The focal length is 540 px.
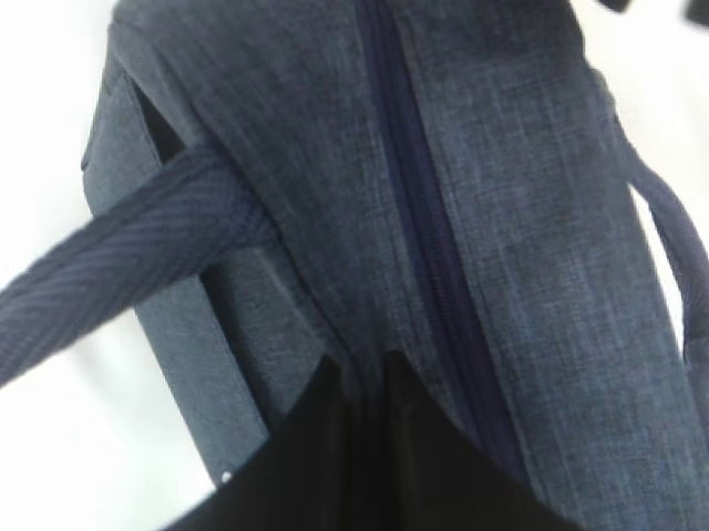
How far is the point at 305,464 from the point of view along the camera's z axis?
75mm

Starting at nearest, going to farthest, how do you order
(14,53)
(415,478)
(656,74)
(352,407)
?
(415,478)
(352,407)
(14,53)
(656,74)

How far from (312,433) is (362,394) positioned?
17 mm

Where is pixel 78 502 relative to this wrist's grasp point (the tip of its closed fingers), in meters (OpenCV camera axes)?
(-0.128, 0.083, 0.127)

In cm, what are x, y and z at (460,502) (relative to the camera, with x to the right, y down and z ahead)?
(1.3, 3.1, 6.6)

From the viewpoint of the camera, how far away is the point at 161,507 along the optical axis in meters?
0.259

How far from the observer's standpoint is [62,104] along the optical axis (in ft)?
0.801

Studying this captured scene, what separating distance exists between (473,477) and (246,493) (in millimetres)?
29

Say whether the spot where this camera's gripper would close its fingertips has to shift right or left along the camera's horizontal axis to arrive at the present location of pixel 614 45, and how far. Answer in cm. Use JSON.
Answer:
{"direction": "right", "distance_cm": 16.0}

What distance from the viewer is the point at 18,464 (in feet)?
0.787

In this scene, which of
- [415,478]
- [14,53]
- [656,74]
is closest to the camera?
[415,478]

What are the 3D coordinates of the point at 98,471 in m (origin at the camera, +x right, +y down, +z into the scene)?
(-0.118, 0.102, 0.250)

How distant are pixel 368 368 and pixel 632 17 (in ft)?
1.132

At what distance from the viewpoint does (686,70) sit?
1.199ft

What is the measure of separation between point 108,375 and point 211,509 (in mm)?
212

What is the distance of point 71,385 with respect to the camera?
0.247 meters

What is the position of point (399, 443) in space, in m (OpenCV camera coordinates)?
(0.007, 0.030, 0.083)

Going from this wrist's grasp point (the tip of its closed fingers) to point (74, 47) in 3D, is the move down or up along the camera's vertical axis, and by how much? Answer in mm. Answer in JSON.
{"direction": "up", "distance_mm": 121}

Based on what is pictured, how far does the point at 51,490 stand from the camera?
24.4cm

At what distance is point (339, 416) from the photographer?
8.9 cm

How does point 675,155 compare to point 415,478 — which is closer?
point 415,478

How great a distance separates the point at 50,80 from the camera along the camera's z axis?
0.794 ft

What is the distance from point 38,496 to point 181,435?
0.063 meters

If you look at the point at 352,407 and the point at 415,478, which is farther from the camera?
the point at 352,407

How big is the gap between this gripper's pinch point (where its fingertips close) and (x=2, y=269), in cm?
19.6

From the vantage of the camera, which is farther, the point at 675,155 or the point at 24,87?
the point at 675,155

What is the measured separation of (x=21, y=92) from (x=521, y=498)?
0.258 metres
